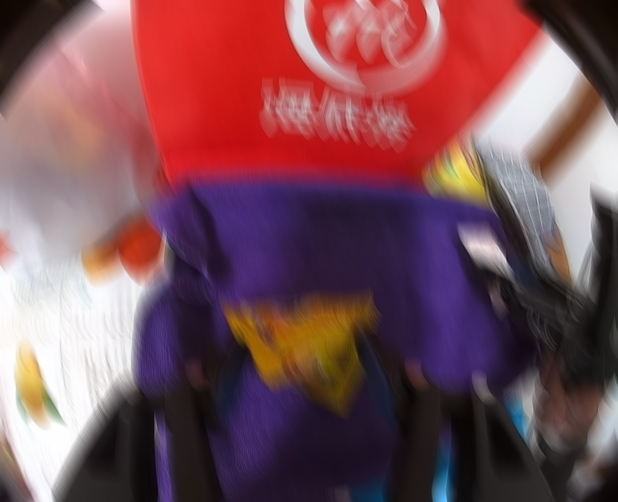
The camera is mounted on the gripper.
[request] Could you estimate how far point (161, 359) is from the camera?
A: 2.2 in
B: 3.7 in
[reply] B
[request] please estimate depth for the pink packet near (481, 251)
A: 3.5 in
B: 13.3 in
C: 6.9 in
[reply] C
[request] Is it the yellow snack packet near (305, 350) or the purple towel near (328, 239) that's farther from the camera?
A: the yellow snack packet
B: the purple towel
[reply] B
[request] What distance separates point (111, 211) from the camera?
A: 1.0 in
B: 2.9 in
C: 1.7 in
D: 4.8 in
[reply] D
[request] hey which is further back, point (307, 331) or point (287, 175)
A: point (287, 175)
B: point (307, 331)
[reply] A
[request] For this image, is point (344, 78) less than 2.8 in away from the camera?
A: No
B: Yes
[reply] A
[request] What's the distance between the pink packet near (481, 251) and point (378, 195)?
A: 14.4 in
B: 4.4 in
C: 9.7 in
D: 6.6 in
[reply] B
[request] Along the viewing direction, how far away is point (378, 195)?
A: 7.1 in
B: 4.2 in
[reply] A
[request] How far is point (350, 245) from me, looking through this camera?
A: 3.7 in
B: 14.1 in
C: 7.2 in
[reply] C
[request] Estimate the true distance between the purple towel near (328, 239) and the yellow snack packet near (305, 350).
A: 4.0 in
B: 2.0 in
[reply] A
